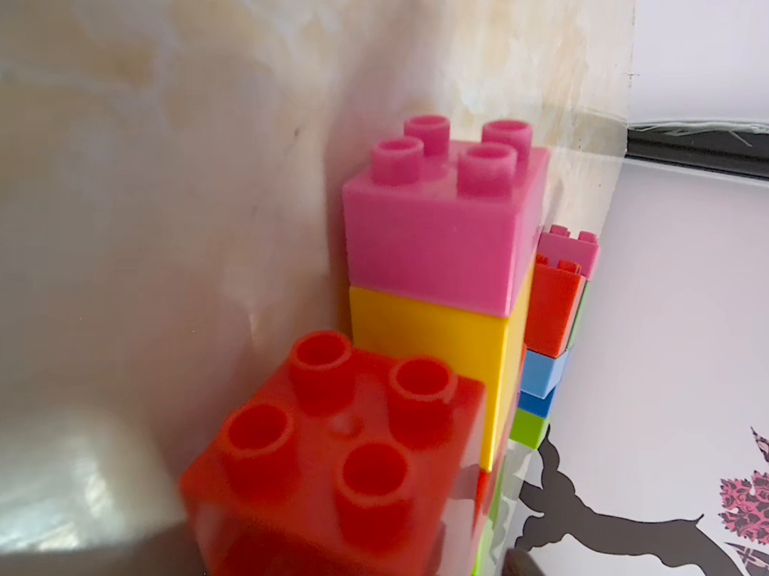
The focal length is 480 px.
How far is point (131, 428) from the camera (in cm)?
6.7
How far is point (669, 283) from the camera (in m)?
0.676
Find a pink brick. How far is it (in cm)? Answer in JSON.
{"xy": [444, 202], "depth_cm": 8.1}
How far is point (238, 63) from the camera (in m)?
0.065
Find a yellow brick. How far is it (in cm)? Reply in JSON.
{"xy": [400, 326], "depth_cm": 9.8}
